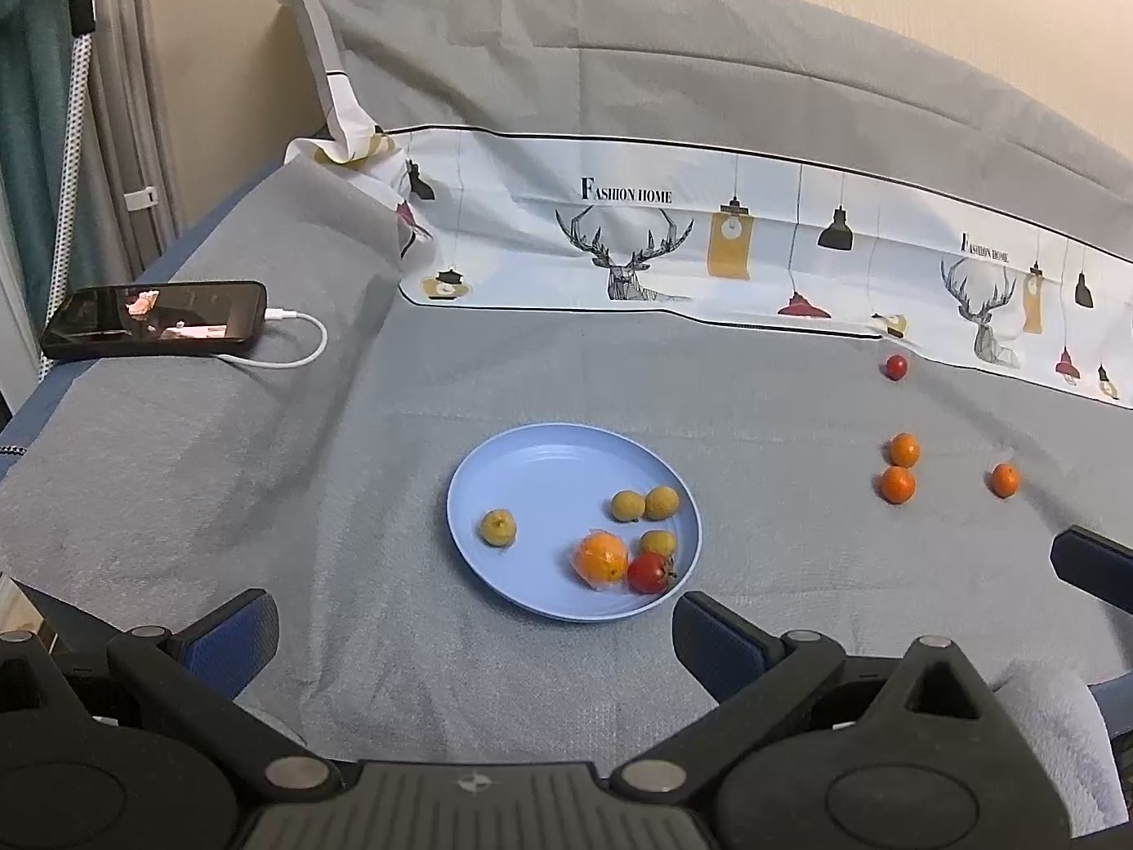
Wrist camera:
the light blue plate width across:
0.194 m.
the light blue plate near x=558, y=476 to the black phone near x=140, y=317 dist:
0.344 m.
sensor-to-light blue plate distance:
0.499 m.
the black phone distance to camera:
0.361 m.
